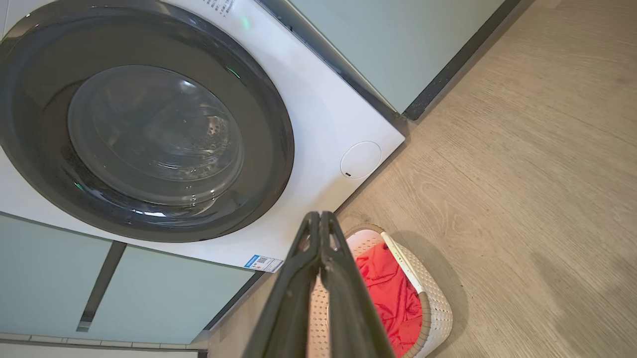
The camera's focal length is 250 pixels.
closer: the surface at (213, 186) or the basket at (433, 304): the basket at (433, 304)
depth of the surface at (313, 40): 45.1 cm
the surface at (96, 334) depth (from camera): 79.4 cm
